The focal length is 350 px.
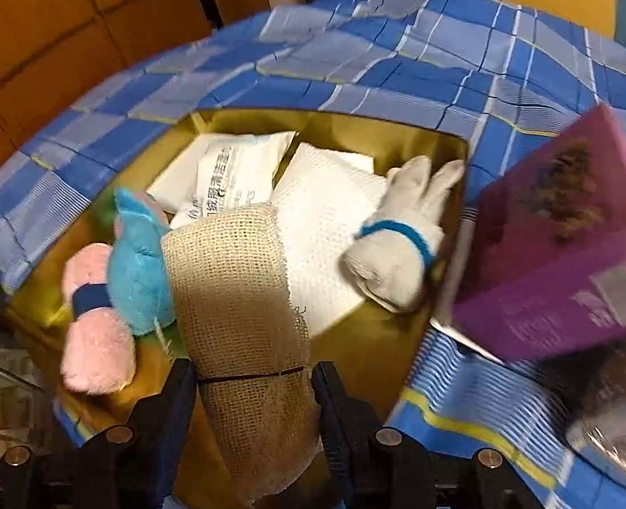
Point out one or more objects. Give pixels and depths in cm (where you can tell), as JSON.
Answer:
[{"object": "gold box", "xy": [376, 356], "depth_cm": 19.6}, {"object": "purple carton", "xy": [570, 241]}, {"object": "blue collar", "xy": [419, 239], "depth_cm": 18.5}]

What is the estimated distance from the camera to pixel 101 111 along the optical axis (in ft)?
1.753

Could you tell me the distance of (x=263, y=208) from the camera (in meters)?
0.125

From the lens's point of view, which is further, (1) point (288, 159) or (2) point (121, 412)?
(1) point (288, 159)

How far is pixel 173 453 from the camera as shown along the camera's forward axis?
0.070 m

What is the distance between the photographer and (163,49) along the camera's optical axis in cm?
89.7

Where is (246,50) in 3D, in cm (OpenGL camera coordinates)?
(-10.8, 38.1, -56.6)

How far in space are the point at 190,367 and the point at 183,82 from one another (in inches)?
22.05

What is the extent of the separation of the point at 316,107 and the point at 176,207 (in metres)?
0.201

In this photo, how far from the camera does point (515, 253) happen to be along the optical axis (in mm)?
147

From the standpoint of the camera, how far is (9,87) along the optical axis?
0.524 meters

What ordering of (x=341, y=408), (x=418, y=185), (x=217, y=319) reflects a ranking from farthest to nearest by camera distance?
(x=418, y=185) → (x=217, y=319) → (x=341, y=408)

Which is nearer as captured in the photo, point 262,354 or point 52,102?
point 262,354

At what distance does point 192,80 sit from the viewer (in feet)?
1.684

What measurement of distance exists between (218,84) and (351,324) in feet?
1.285

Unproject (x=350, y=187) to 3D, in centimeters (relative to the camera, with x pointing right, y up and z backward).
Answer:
(2.7, 4.6, -24.1)

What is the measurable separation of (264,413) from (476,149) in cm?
29.6

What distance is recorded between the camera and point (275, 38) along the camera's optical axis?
1.942ft
